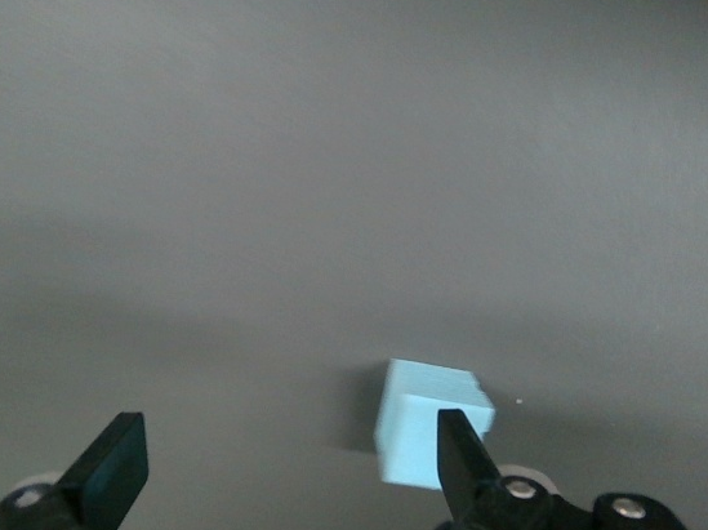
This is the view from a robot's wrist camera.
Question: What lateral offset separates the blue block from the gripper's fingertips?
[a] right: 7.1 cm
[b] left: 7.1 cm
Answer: a

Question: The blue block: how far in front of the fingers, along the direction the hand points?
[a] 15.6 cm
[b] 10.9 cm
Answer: a

